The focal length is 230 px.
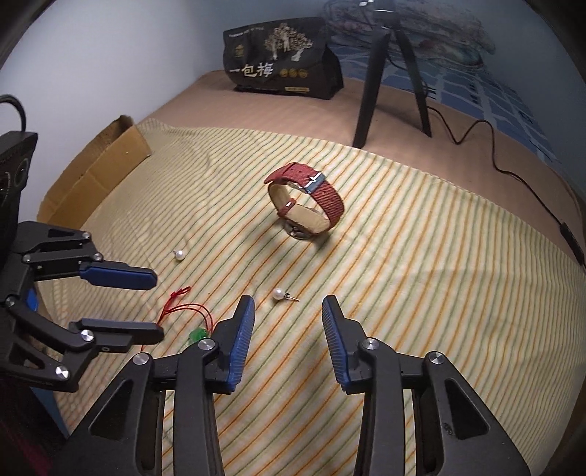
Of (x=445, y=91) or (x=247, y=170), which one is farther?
(x=445, y=91)

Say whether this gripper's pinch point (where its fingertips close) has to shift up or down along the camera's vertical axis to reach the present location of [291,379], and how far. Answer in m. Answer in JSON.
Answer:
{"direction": "down", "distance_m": 0.048}

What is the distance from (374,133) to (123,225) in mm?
333

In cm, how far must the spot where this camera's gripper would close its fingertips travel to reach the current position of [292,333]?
2.3

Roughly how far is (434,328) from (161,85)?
0.724 m

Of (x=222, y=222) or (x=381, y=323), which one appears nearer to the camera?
(x=381, y=323)

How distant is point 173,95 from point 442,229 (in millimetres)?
684

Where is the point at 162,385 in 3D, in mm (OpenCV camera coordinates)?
(-46, 52, 61)

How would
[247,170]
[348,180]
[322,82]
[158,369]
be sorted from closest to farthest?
1. [158,369]
2. [348,180]
3. [247,170]
4. [322,82]

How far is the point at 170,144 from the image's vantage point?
0.305 meters

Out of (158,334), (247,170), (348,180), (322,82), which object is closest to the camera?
(158,334)

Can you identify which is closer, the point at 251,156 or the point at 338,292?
the point at 338,292

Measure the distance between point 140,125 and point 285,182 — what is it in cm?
49.9

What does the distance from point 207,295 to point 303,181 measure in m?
0.108

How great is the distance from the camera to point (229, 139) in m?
0.275

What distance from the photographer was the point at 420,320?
0.125 meters

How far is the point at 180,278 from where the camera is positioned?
6.76 inches

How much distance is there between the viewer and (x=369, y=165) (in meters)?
0.209

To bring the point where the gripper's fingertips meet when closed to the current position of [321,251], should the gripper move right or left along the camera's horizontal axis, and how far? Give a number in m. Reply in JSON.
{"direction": "right", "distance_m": 0.023}

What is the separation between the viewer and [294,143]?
24.5cm

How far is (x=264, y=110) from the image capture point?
1.035ft

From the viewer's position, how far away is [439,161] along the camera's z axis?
0.207 meters

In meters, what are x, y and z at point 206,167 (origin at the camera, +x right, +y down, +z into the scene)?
(-0.101, -0.093, 0.251)

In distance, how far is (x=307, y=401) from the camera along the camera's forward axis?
0.113 m

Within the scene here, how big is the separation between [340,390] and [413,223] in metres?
0.138

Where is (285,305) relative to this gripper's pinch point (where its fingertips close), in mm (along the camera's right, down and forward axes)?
(-3, 5, 19)

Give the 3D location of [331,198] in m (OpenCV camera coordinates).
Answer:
(0.028, -0.029, 0.142)
